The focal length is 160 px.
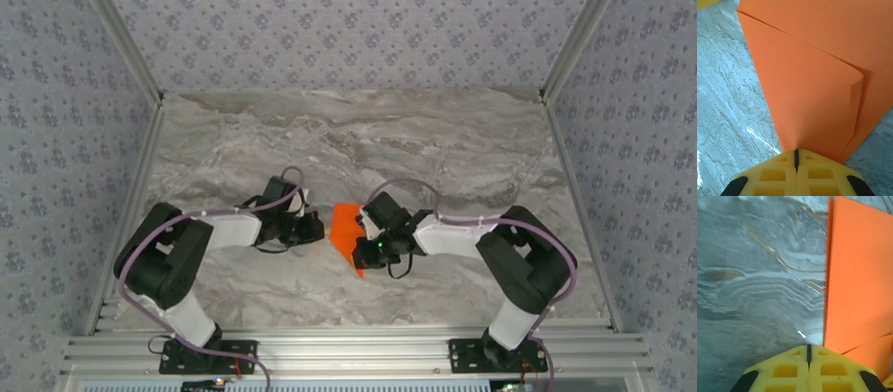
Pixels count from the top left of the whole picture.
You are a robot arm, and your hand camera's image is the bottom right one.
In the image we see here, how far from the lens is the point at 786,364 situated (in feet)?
0.226

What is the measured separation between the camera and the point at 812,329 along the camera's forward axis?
0.313ft

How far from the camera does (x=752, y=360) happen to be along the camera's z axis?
3.07 inches

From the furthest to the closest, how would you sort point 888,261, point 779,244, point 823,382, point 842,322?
point 888,261
point 842,322
point 779,244
point 823,382

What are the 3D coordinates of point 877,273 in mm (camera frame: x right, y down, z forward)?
(67, -16, 125)

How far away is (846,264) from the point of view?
10.4cm

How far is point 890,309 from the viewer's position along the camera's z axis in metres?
0.144

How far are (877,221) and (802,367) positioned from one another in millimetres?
116

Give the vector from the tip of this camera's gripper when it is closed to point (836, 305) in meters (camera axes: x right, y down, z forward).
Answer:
(0.020, -0.028, 0.011)

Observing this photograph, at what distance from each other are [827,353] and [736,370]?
4.3 cm

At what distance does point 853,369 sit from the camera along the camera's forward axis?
0.061m

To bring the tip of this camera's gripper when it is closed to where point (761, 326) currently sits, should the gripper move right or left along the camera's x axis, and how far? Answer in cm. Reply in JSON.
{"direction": "left", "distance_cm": 2.4}

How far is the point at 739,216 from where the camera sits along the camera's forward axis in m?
0.067

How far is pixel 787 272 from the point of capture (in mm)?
82

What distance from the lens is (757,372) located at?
6.2 centimetres

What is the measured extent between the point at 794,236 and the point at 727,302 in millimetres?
45

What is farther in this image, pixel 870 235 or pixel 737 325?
pixel 870 235

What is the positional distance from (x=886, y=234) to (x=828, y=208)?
64 mm

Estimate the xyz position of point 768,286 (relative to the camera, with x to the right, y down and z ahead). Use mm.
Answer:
(-12, -4, 77)

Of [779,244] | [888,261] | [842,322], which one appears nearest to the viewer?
[779,244]

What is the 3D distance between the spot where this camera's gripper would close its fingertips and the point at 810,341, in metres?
0.008

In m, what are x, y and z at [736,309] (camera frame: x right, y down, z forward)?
(-0.025, 0.007, 0.071)

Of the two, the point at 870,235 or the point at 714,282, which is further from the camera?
the point at 870,235

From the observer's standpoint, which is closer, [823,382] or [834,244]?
[823,382]

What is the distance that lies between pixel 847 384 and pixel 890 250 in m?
0.121

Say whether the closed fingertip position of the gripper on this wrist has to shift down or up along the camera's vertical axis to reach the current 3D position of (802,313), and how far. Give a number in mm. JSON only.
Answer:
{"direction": "up", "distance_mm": 25}

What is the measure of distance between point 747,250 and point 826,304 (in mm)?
55
